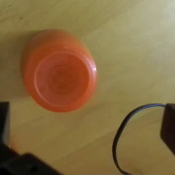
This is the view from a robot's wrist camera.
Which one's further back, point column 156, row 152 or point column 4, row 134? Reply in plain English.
point column 156, row 152

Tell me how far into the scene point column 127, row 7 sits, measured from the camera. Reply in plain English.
It's about 33.8 centimetres away.

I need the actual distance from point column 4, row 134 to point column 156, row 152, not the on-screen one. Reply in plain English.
29.3 centimetres

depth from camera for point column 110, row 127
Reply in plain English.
I'd say 36.6 centimetres.

